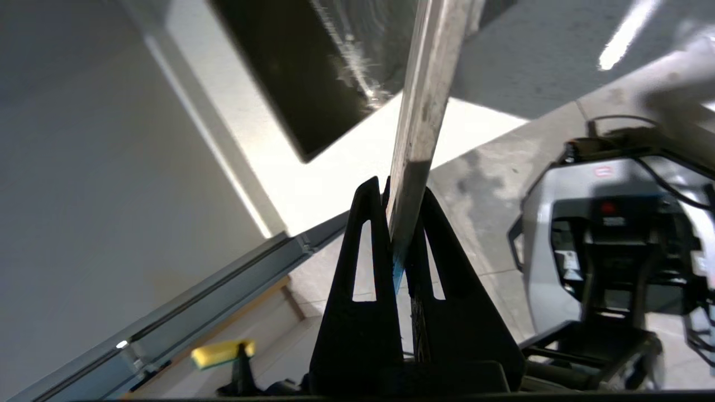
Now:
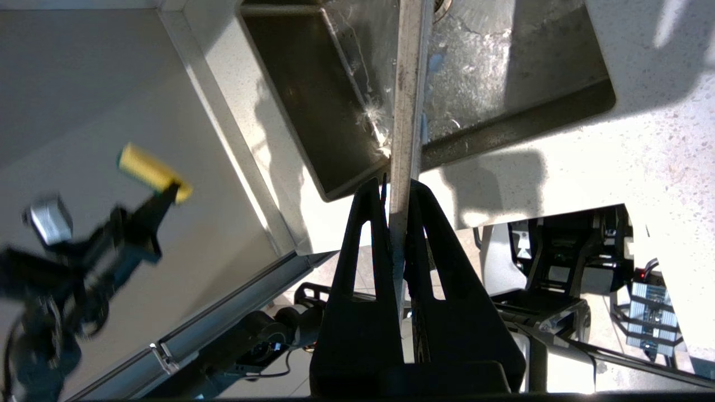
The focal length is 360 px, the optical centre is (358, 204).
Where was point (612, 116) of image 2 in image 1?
out of view
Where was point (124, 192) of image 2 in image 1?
[79, 172]
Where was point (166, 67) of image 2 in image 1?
[125, 40]
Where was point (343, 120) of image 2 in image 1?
[324, 78]
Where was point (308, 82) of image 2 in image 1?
[279, 37]
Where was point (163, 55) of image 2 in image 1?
[120, 28]
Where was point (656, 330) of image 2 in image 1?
out of view
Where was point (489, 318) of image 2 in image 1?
on the gripper
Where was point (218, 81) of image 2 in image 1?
[180, 48]
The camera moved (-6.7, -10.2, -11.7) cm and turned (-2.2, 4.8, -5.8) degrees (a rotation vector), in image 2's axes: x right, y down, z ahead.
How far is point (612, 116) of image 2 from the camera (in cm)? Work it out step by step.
Same point in image 1: out of view, so can't triangulate
Estimated depth ~ 38.3 cm
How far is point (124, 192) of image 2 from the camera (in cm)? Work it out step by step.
Same point in image 1: (79, 172)
Lens distortion: small
Without the rotation = (79, 172) rotated by (2.2, -4.8, 5.8) degrees = (31, 123)
Shift in x = 31 - 124 = -93 px
Pixels from centre = 31 - 358 = -327 px
Depth = (focal length * move right - pixels from centre * move ahead) / shift = (360 * (-6.7) - (-327) * (-11.7)) / (-93) = (-2412 - 3825.9) / (-93) = -6237.9 / (-93) = 67.1 cm
